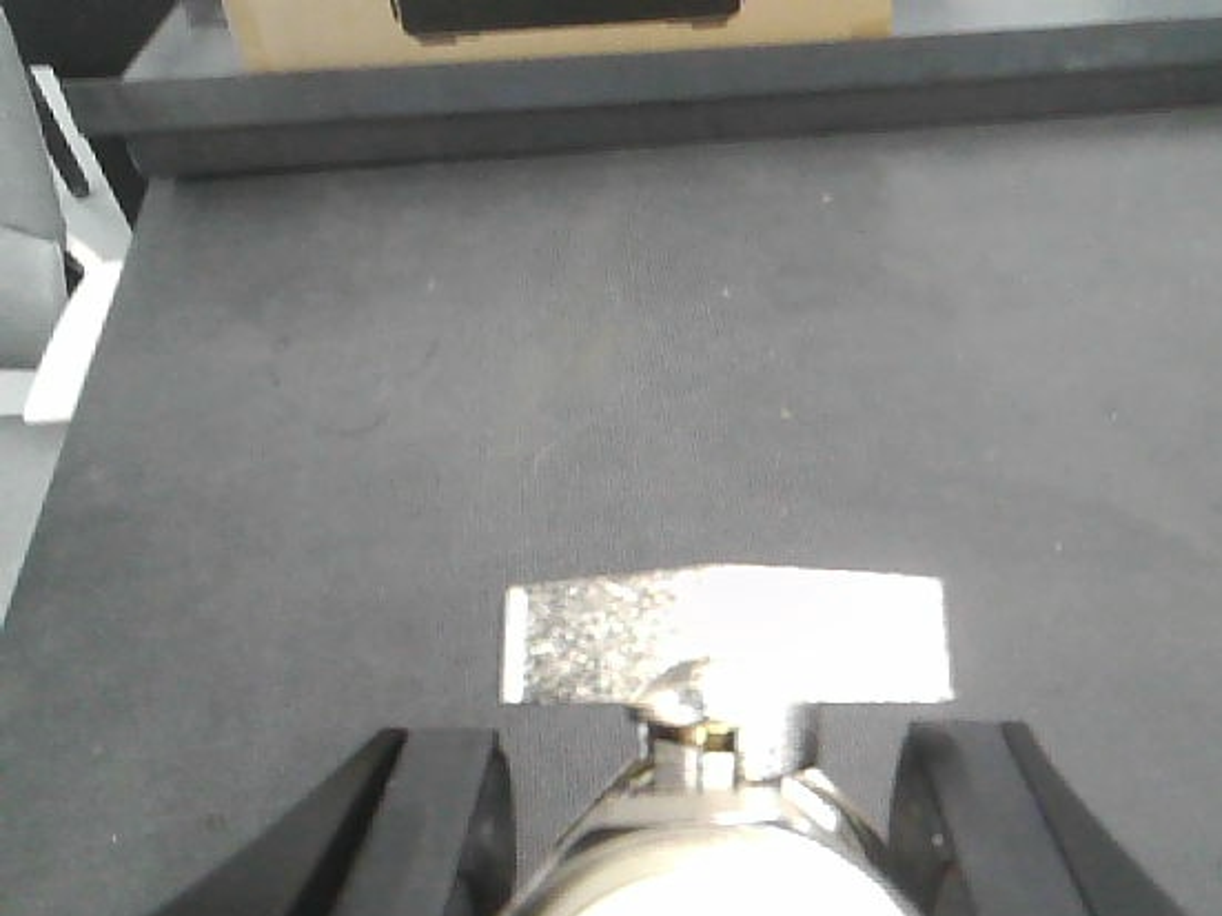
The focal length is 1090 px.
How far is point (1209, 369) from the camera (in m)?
0.690
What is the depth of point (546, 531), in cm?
60.5
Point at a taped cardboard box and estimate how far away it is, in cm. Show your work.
Location: (358, 38)
Edges: (236, 35), (879, 35)
Size in pixels = 879 − 236 = 643 px
True size ≈ 45.0 cm
Distance from the camera = focal length × true size ÷ size in pixels = 1090 × 45.0 ÷ 643 = 76.3 cm
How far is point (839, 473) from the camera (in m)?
0.632
